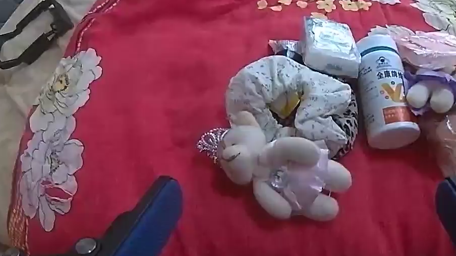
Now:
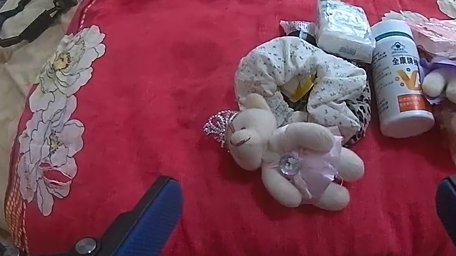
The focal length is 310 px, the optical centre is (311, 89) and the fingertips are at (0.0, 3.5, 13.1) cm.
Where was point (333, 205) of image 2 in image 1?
[322, 215]
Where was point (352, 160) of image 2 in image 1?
[339, 171]
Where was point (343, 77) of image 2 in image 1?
[329, 93]
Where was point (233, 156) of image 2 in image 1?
[225, 172]
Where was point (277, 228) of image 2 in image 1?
[270, 239]
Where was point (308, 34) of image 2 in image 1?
[295, 52]
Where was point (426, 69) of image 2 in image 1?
[410, 81]
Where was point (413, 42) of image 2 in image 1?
[397, 56]
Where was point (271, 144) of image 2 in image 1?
[261, 159]
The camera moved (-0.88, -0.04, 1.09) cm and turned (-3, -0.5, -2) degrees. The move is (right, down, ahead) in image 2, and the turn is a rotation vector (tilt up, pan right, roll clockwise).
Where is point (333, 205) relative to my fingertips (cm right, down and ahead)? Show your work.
Same point in image 1: (322, 215)
Lens distortion: small
Without the rotation = (322, 215) rotated by (3, 0.5, 2) degrees = (320, 197)
Shift in x = 320 − 333 = -13 px
Pixels from centre = 320 − 311 = 9 px
Depth = (focal length × move right − pixels from centre × move ahead) ÷ shift = (310 × (-0.88) − 9 × 1.09) ÷ (-13) = (-272.8 − 9.81) ÷ (-13) = -282.61 ÷ (-13) = 21.7 cm
Right of the camera ≈ 1.6 cm
Down from the camera ≈ 8.6 cm
Offset = (right, down, depth) − fingertips = (1.6, 8.6, 21.7) − (0.0, 3.5, 13.1) = (1.6, 5.1, 8.6) cm
Between the fingers? no
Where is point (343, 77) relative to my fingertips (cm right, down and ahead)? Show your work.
Same point in image 1: (329, 93)
Lens distortion: too large to triangulate
Depth by eye ≈ 24.5 cm
Right of the camera = (x − centre x) × depth ÷ focal length = (343 − 311) × 24.5 ÷ 310 = 2.5 cm
Down from the camera = (y − centre y) × depth ÷ focal length = (77 − 89) × 24.5 ÷ 310 = -0.9 cm
Offset = (right, down, depth) − fingertips = (2.5, -0.9, 24.5) − (0.0, 3.5, 13.1) = (2.5, -4.4, 11.4) cm
Between the fingers? no
